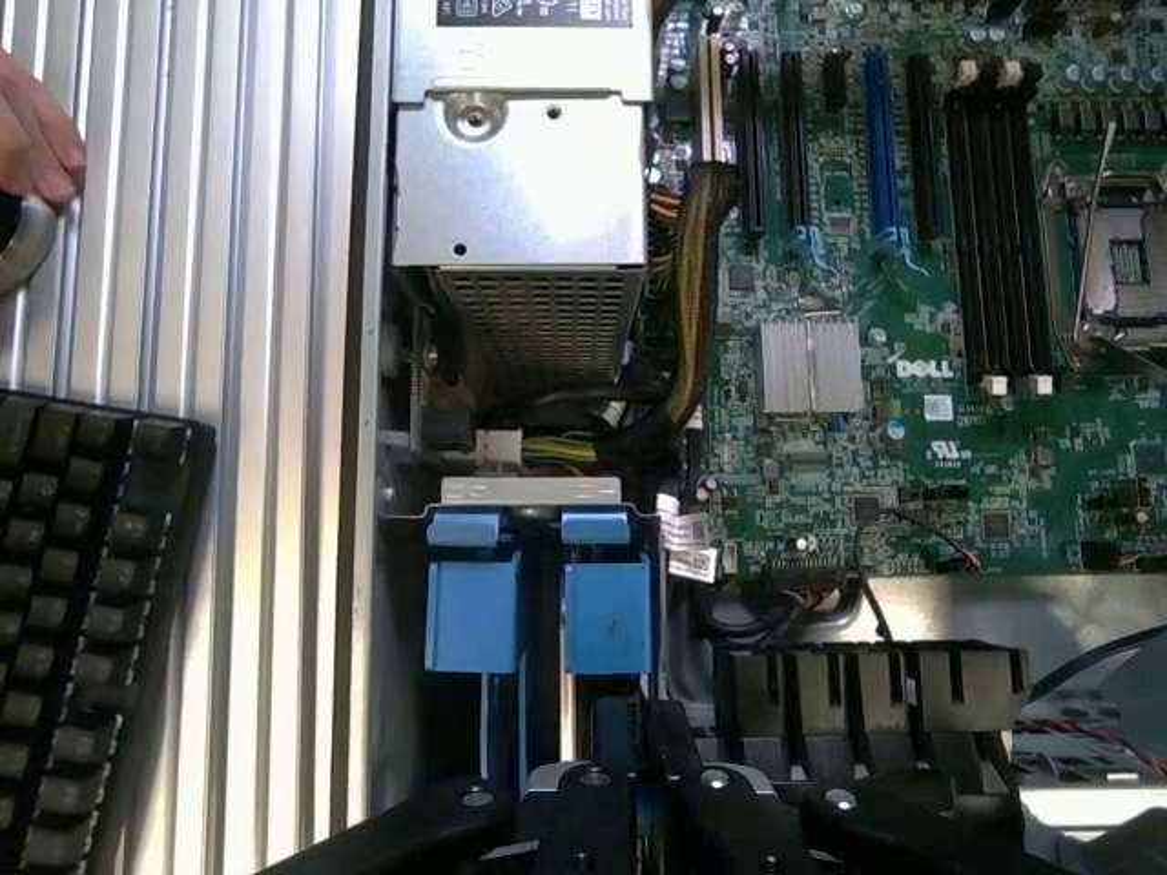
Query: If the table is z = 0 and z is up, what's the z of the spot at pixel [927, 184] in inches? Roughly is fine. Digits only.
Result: 1
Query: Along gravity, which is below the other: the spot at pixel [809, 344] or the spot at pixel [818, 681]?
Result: spot at pixel [809, 344]
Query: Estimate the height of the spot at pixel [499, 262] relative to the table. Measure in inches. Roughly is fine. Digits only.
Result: 7
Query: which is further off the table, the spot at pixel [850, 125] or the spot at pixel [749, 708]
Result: spot at pixel [749, 708]
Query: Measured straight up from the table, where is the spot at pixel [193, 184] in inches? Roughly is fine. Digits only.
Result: 0
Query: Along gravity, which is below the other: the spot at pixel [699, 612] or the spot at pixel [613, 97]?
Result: spot at pixel [699, 612]
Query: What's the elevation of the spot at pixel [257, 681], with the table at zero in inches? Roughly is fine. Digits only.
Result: 0
